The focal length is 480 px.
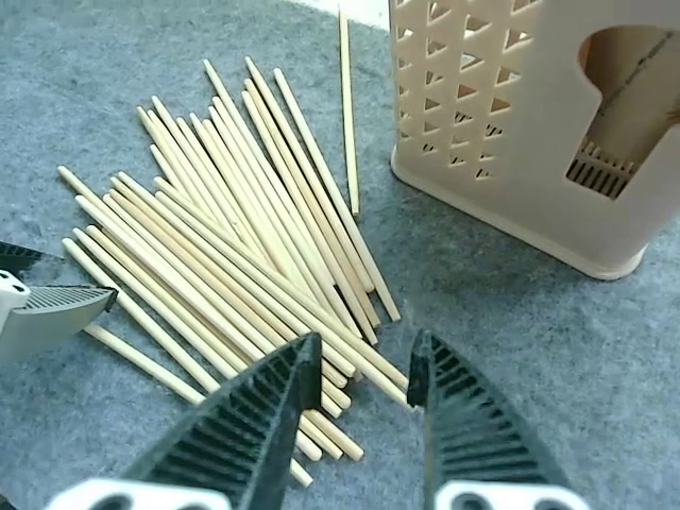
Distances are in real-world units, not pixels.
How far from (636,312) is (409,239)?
0.12 m

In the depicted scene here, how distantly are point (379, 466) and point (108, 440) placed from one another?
126mm

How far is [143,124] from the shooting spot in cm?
31.3

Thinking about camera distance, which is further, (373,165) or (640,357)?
(373,165)

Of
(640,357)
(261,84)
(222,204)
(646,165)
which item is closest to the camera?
(646,165)

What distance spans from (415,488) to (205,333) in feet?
0.41

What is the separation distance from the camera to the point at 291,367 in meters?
0.11

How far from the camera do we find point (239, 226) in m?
0.27

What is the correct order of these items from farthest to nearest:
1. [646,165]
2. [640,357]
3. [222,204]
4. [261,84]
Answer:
1. [261,84]
2. [222,204]
3. [640,357]
4. [646,165]

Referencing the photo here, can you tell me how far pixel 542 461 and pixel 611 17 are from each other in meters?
0.12

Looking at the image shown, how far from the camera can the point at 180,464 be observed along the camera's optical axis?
8.1cm

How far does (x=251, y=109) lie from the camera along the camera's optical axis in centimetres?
30.9

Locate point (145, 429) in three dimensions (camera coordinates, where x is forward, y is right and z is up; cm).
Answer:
(22.5, -9.7, -8.2)

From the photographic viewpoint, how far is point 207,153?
30.1 centimetres

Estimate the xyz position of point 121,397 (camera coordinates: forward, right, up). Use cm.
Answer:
(23.3, -11.2, -6.9)

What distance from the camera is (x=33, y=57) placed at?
1.185ft

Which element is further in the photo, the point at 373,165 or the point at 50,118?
the point at 50,118

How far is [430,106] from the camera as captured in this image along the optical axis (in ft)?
0.73

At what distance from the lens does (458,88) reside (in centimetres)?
20.2

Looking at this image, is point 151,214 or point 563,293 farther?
point 151,214

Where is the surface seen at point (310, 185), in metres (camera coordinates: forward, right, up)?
(0.280, -0.024, 0.041)

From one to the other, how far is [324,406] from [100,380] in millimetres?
115

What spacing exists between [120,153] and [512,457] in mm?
304
